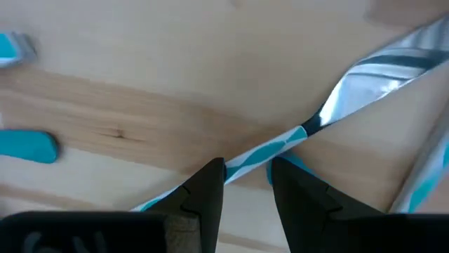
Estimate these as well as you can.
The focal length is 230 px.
1. To push the thin teal-blue handle at (30, 145) off the farther of the photo's left and right edges, which side of it do I poke, right or left?
A. right
B. left
B
2. Which way should the wrist shift in the image, right or left, to go from hovering above the thin teal-blue handle at (30, 145) to hovering above the teal-and-white handle at (262, 153)?
A. right
B. left
A
